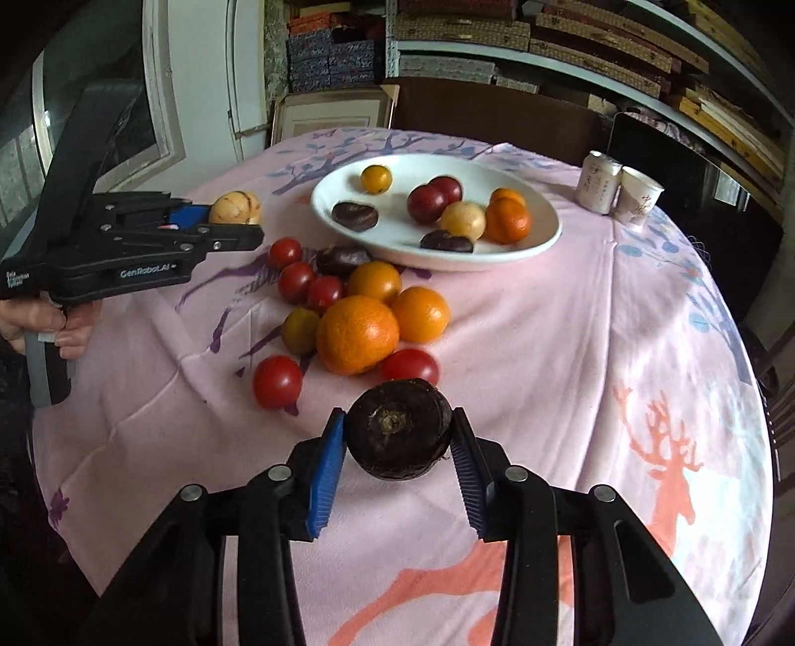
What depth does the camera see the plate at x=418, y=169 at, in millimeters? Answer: 366 mm.
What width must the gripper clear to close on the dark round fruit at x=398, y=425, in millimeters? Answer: 40 mm.
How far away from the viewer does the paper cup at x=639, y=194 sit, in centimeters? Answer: 30.3 cm.
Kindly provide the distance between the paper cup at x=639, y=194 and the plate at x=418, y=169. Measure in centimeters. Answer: 32.8 cm.
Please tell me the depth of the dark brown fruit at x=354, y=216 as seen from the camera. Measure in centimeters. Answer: 25.2 cm.
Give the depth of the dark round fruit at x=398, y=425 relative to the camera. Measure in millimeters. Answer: 108 mm.
